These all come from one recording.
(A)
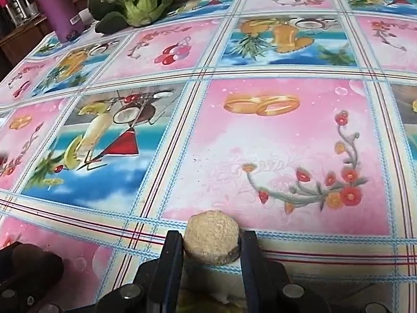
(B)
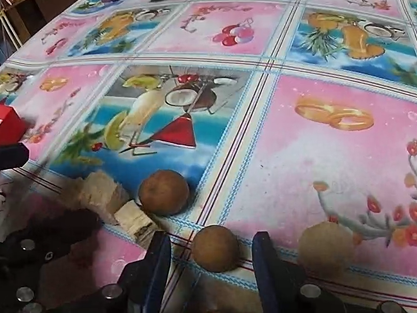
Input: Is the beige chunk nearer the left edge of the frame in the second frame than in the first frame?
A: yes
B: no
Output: B: no
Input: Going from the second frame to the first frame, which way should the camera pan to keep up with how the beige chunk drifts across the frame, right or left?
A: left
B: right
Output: A: left
